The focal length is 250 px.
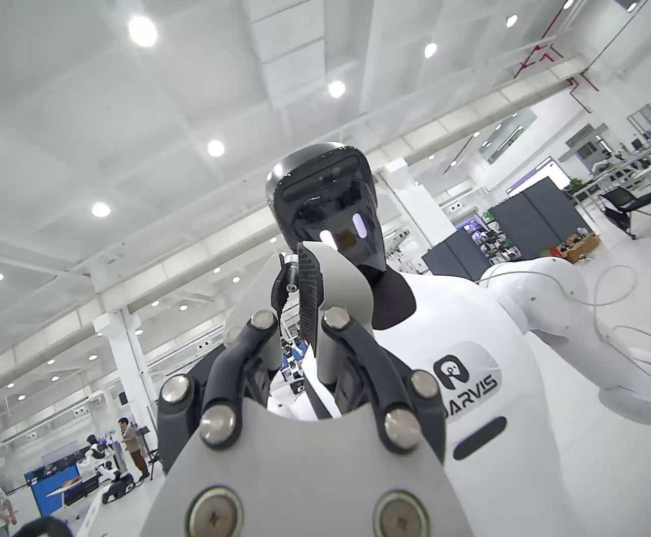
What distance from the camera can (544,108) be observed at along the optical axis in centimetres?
449.7

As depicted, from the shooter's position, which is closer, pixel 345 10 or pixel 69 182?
pixel 345 10

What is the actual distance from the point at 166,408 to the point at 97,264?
5380 mm

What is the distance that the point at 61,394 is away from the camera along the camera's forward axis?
5342 mm

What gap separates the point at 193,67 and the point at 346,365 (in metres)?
3.313

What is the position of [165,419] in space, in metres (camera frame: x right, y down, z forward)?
(-0.039, 0.042, 0.063)

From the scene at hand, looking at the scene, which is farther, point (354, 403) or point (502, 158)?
point (502, 158)

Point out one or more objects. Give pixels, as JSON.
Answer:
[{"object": "small silver bolt", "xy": [289, 277]}]

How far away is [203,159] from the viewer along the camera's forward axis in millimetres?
3381

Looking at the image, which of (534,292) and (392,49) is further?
(392,49)

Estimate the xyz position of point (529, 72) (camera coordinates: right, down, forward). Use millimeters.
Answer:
(4350, -3756, 4329)

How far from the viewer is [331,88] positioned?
3.242 meters

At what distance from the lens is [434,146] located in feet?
15.339

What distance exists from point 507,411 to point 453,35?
4878 mm

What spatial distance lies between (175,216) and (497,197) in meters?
6.988

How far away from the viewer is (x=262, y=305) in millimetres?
96

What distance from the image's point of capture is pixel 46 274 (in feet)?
11.863

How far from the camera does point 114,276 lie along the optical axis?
4.410m
